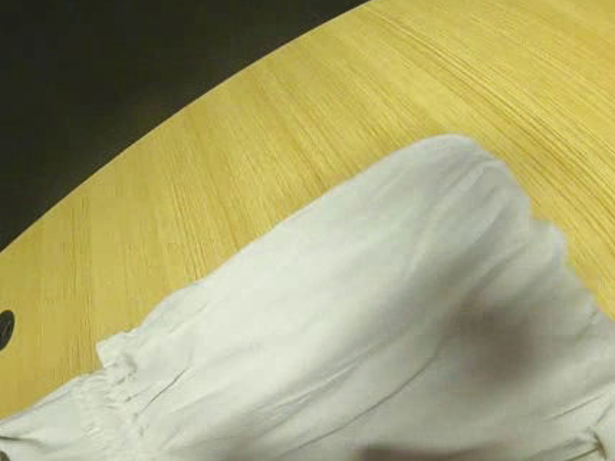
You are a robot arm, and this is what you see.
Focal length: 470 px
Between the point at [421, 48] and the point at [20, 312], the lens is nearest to the point at [421, 48].
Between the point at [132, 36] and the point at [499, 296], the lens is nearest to the point at [499, 296].
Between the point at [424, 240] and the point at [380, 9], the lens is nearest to the point at [424, 240].
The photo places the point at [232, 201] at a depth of 37.4 cm.
